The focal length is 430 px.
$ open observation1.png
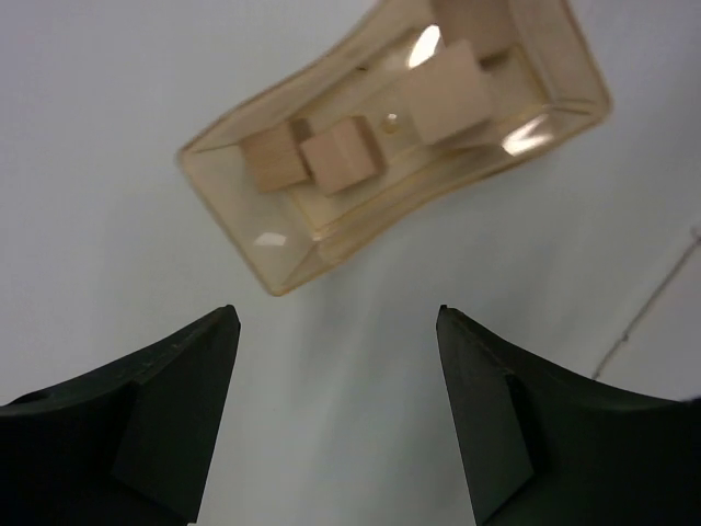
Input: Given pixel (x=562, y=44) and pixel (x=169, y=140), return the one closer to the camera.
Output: pixel (x=562, y=44)
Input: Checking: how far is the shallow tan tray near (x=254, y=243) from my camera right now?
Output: approximately 0.271 meters
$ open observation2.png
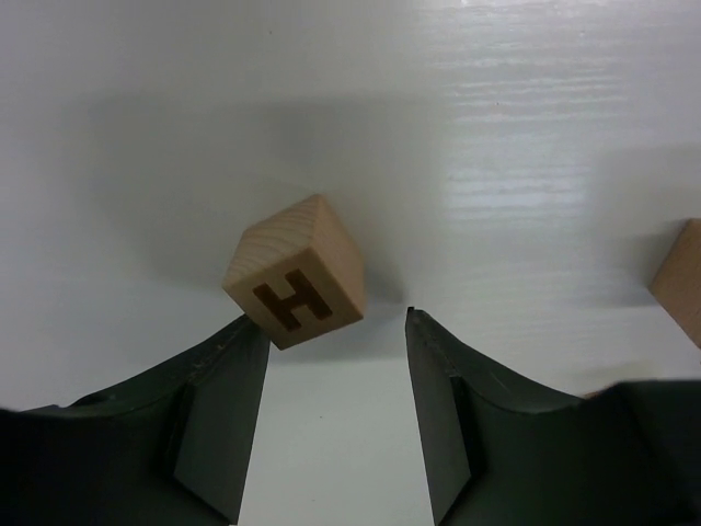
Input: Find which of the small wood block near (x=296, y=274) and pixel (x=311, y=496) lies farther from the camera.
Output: pixel (x=311, y=496)
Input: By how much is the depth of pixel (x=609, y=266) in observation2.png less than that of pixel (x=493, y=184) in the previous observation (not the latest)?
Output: 0.083 meters
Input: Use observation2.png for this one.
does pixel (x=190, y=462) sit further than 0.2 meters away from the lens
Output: no
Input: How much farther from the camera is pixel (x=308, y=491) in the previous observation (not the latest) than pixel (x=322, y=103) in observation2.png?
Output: 0.225 meters
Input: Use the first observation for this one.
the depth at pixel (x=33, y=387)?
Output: approximately 0.368 meters
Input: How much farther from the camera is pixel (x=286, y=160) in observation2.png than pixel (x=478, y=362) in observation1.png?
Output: 0.024 meters
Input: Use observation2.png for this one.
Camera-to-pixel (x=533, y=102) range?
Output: approximately 0.115 meters
